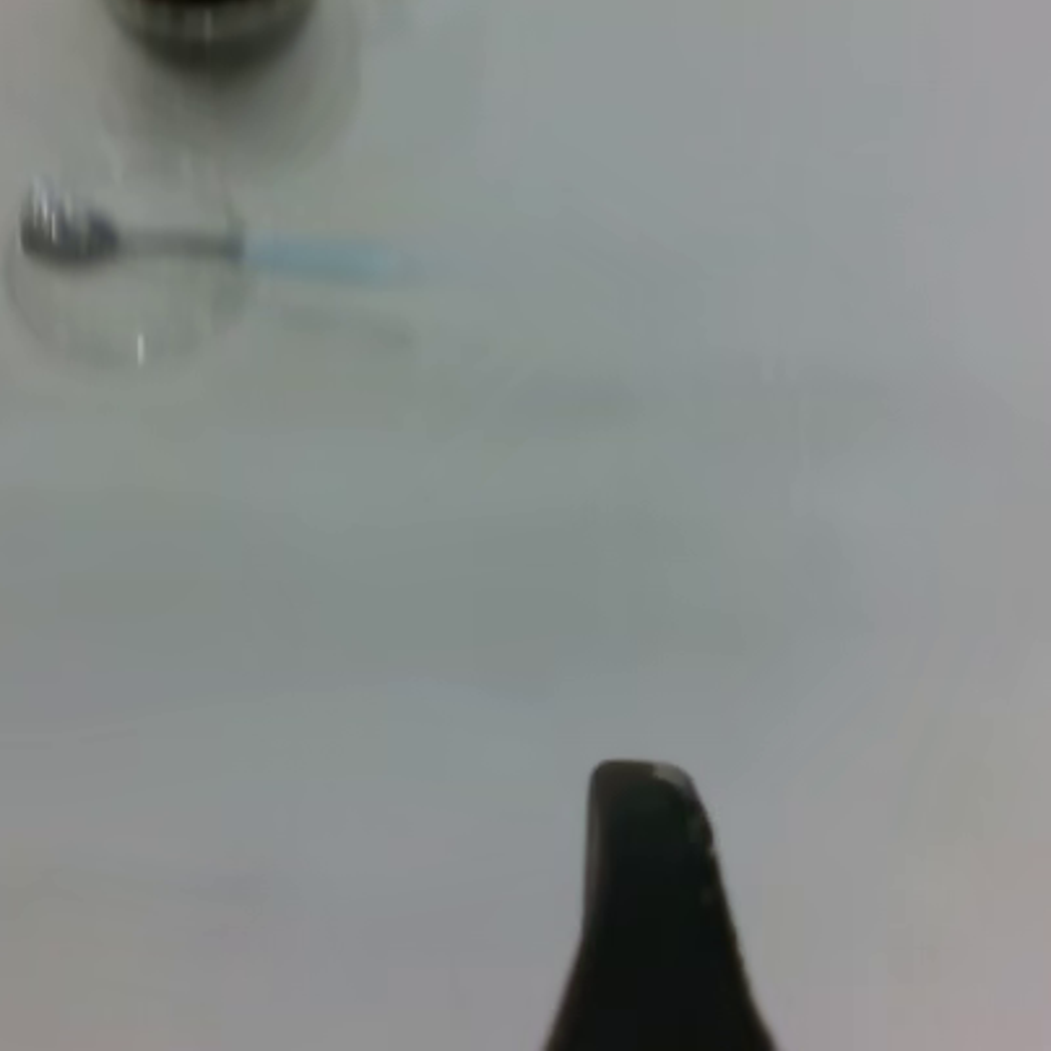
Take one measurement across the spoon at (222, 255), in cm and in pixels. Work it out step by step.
Physical size: about 13.1 cm
Endpoints: (22, 218), (377, 285)
Apparent size = sqrt((377 - 22)^2 + (285 - 218)^2) = 361 px
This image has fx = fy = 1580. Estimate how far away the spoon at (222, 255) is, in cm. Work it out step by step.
Distance = focal length * physical size / apparent size = 1580 * 13.1 / 361 = 57.3 cm
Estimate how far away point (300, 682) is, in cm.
49.3
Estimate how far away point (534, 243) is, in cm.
57.3
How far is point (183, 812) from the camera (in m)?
0.472
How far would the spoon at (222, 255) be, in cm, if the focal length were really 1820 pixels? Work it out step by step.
Distance = focal length * physical size / apparent size = 1820 * 13.1 / 361 = 66.0 cm
